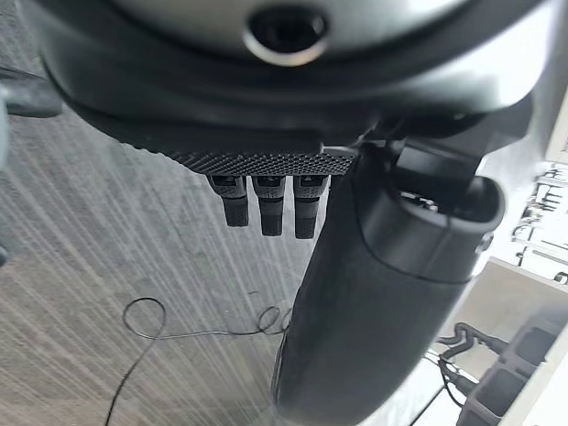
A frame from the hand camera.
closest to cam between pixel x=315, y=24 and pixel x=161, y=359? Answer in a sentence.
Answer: When pixel x=315, y=24 and pixel x=161, y=359 are compared by distance to the camera, the closer is pixel x=315, y=24.
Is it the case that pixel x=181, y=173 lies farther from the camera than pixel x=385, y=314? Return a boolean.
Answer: True
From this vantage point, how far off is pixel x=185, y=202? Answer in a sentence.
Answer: From where the picture was taken, pixel x=185, y=202 is about 0.754 m away.
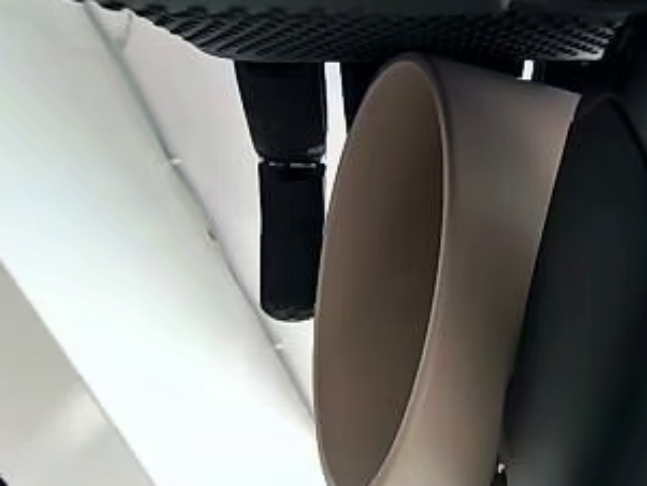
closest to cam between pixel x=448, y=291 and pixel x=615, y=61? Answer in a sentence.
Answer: When pixel x=448, y=291 and pixel x=615, y=61 are compared by distance to the camera, the closer is pixel x=615, y=61.
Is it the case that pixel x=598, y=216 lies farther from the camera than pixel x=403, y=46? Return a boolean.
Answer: False
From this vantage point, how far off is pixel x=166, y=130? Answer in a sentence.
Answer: From where the picture was taken, pixel x=166, y=130 is about 0.769 m away.
